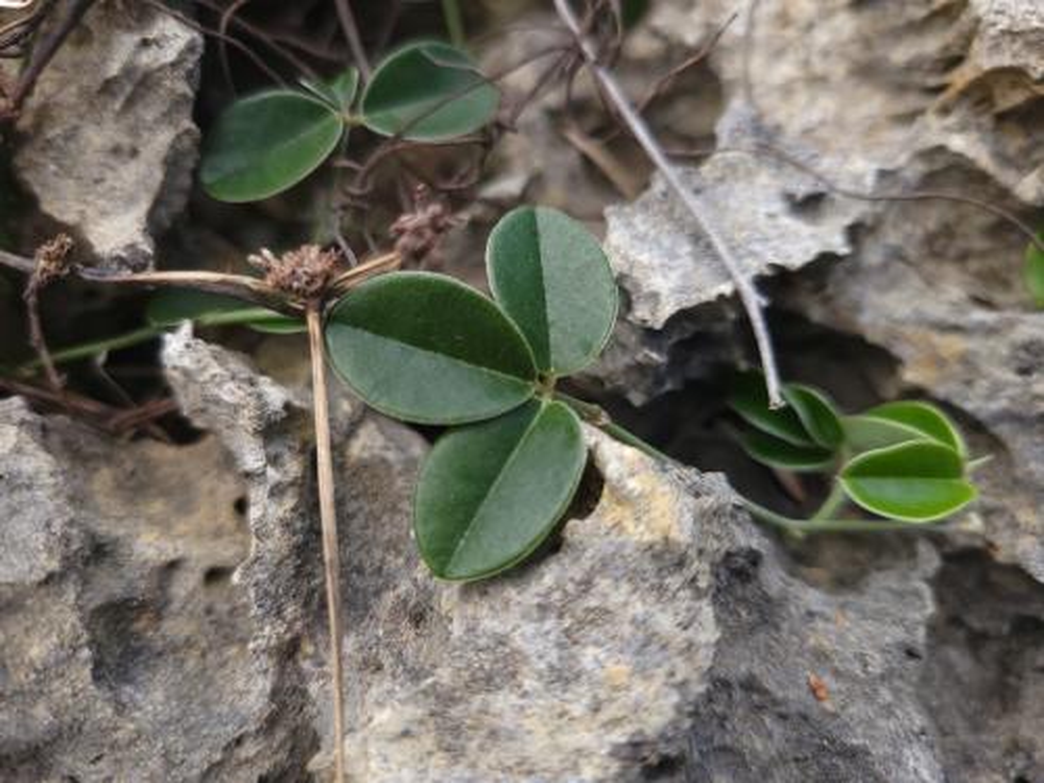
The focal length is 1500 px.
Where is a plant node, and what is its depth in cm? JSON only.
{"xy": [299, 270], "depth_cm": 17.2}
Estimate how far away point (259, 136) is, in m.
0.202
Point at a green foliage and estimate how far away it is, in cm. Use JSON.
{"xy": [485, 385], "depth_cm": 17.4}
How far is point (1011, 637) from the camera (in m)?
0.194
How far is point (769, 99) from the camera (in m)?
0.211
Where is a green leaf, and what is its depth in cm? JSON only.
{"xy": [429, 349], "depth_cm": 17.3}
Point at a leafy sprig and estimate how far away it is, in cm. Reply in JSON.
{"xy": [328, 117], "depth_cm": 20.4}
